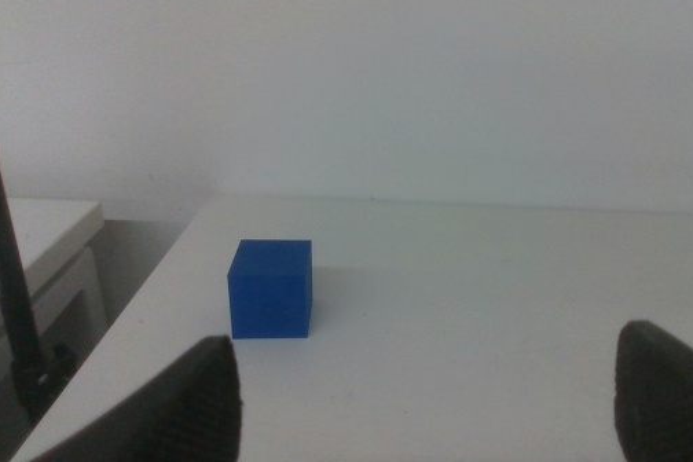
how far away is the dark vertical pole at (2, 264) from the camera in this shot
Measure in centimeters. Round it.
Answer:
Roughly 44 centimeters from the viewpoint.
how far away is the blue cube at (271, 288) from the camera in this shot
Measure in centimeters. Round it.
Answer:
Roughly 42 centimeters from the viewpoint.
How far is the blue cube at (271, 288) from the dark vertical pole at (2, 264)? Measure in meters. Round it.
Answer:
Around 0.20 meters.
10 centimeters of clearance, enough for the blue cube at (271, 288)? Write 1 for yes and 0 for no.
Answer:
1
